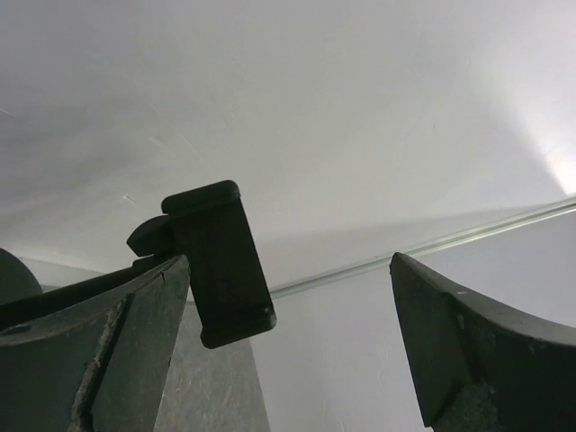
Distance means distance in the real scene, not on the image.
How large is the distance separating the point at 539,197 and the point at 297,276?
1.853 ft

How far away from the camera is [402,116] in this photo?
0.254m

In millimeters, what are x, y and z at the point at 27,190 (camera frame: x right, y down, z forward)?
(-152, -16, 200)

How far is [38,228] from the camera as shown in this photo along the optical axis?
0.244 metres

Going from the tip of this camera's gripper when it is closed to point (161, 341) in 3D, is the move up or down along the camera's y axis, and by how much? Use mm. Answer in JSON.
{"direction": "down", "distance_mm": 23}

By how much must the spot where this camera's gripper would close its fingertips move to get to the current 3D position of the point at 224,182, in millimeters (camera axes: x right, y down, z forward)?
(-30, -35, 14)

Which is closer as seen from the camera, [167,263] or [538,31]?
[167,263]

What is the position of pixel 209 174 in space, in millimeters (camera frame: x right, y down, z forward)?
(-59, -31, 250)

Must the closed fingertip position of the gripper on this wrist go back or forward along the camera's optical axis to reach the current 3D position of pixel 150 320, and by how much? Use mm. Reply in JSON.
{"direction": "back", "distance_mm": 41}

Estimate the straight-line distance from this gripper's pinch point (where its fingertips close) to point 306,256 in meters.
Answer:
0.515

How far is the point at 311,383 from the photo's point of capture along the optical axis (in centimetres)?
88.0

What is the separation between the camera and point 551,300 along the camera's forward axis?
847mm

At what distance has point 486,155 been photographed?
15.58 inches

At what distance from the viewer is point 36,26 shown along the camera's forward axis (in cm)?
11.6

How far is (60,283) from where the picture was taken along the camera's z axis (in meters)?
0.301

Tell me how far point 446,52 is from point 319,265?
0.637m

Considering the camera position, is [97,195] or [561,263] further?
[561,263]

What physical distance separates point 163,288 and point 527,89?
0.299m

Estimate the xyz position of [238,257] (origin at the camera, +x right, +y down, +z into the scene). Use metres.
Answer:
(-0.025, 0.018, 0.161)

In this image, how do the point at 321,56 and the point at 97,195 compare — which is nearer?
the point at 321,56

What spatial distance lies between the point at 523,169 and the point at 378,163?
309 millimetres

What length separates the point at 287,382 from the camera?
2.906 feet

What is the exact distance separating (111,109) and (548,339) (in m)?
0.178

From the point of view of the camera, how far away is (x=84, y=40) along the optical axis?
0.412 feet

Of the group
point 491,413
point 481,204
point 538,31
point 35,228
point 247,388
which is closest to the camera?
point 491,413

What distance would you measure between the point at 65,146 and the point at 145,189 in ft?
0.229

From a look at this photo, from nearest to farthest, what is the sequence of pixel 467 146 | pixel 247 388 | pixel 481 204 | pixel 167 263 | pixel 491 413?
1. pixel 491 413
2. pixel 167 263
3. pixel 467 146
4. pixel 481 204
5. pixel 247 388
